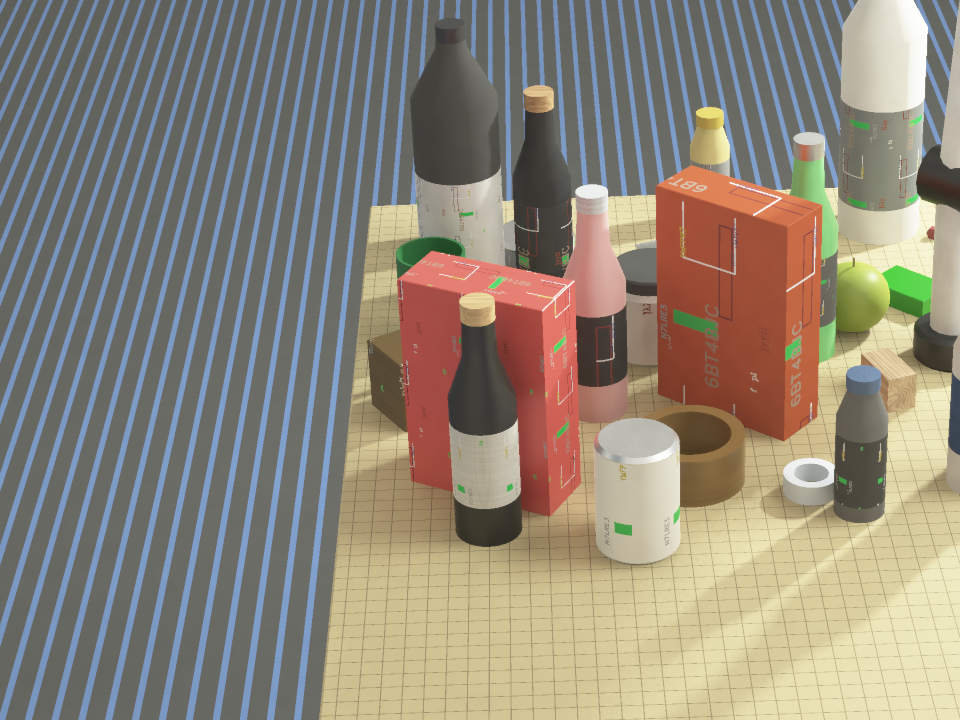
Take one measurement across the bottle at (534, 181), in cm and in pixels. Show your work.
Physical size ≈ 5.8 cm
Opposite edges: (513, 182), (570, 180)
Size in the image = sqrt((570 - 513)^2 + (182 - 180)^2) = 57 px
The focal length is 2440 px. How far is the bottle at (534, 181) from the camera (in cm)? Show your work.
Distance from the camera = focal length * physical size / size in the image = 2440 * 5.8 / 57 = 248.3 cm
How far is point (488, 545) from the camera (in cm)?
216.0
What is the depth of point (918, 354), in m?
2.402
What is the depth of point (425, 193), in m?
2.474
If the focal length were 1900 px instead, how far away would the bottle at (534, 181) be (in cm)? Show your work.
Distance from the camera = focal length * physical size / size in the image = 1900 * 5.8 / 57 = 193.3 cm
